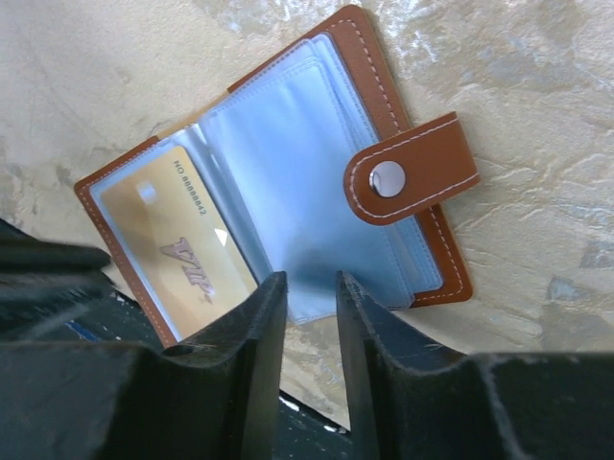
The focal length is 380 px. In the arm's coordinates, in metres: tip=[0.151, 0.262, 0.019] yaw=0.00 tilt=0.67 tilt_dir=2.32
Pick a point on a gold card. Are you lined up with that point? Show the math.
Gold card: at (165, 216)
Going straight down, the gripper lands at: (316, 275)
Gap right in the image ≈ -0.069 m
Gap up in the image ≈ 0.018 m
Image right, in the arm's axes = (cos(yaw), sin(yaw)) = (cos(0.00), sin(0.00)) = (1.000, 0.000)
Image up, in the arm's axes = (-sin(yaw), cos(yaw)) = (0.000, 1.000)
Move = gap right × image right + gap up × image up = -0.069 × (1.000, 0.000) + 0.018 × (0.000, 1.000) = (-0.069, 0.018) m
Target = tip + move = (0.151, 0.262) + (-0.069, 0.018) = (0.082, 0.280) m
Distance to move = √((-0.069)² + 0.018²) = 0.071 m
Lined up (within 0.02 m)? 0.071 ≥ 0.02, so no
